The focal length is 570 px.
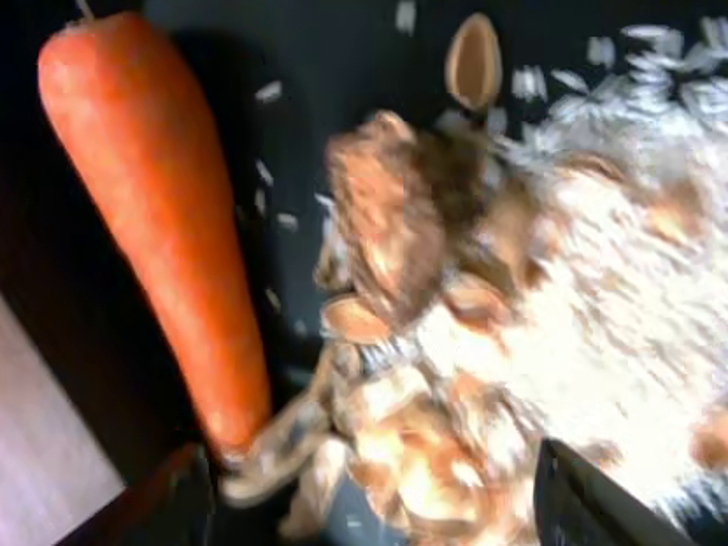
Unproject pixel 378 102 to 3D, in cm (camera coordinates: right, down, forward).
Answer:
(0.4, -4.2, 13.9)

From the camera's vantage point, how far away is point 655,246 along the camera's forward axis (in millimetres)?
136

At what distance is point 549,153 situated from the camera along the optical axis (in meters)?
0.136

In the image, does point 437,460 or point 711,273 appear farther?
point 437,460

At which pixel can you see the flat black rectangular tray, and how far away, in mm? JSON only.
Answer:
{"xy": [321, 58], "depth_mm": 137}

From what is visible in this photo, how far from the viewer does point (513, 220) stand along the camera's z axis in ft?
0.460

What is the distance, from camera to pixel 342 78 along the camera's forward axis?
0.452 ft

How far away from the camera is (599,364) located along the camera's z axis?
145 millimetres

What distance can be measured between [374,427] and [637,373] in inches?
2.94

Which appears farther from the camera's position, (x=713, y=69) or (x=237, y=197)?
(x=237, y=197)

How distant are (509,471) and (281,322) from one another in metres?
0.078

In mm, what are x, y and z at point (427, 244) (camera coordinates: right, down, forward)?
(14, -6, 127)

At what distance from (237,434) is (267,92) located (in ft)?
0.304

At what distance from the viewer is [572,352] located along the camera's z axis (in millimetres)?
145

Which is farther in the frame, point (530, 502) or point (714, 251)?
point (530, 502)

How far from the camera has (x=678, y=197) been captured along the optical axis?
13.2 cm

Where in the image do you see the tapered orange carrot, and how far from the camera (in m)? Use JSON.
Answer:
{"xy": [157, 216], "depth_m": 0.129}

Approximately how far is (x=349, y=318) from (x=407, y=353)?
2.0 cm

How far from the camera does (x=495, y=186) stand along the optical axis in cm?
14.0
